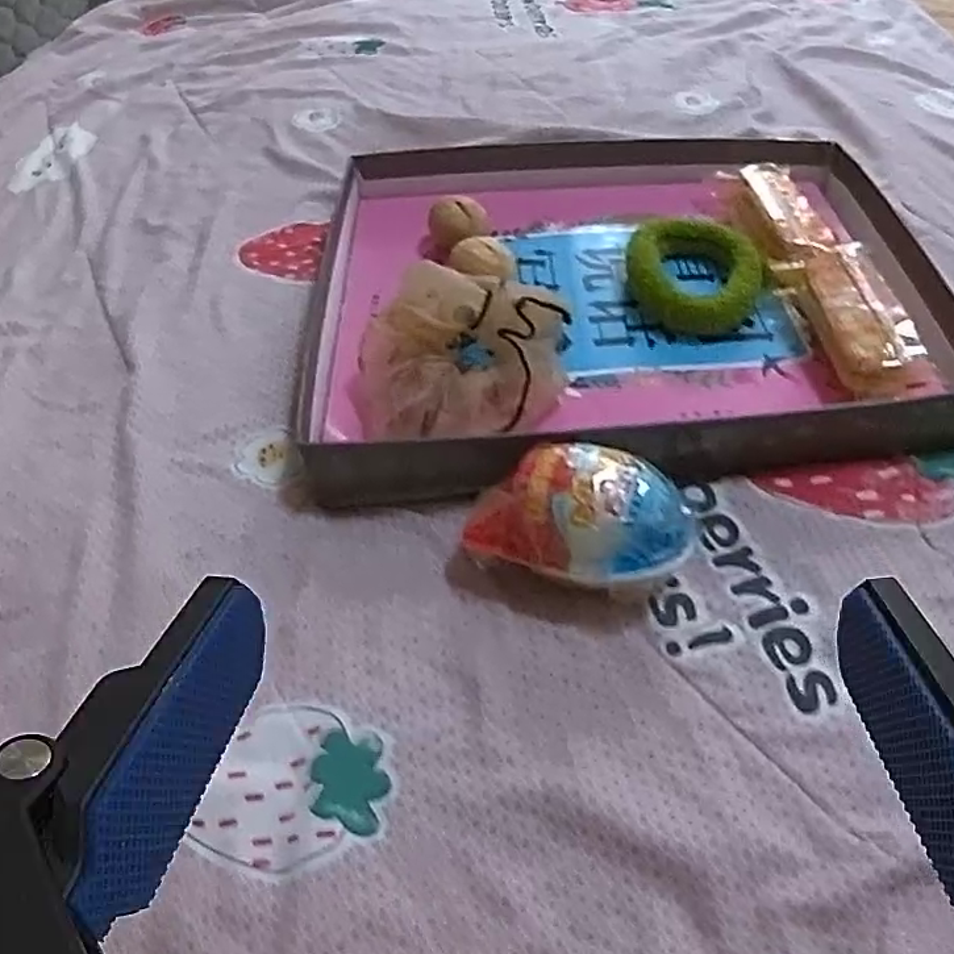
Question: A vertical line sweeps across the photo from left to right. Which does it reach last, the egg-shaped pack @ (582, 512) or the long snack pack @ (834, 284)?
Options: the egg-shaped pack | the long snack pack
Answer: the long snack pack

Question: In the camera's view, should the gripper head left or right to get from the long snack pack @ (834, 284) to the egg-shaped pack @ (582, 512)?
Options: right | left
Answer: left

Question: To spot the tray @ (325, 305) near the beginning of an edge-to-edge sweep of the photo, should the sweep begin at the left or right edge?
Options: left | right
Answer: left

